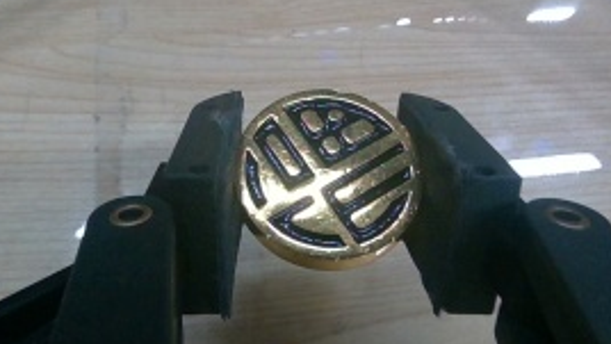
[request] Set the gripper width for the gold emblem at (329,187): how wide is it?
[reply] 31 mm.
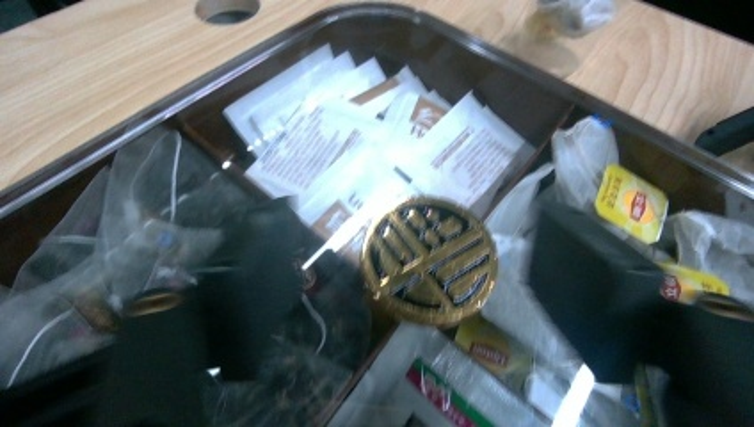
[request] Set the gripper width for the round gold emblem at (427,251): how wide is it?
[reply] 31 mm.
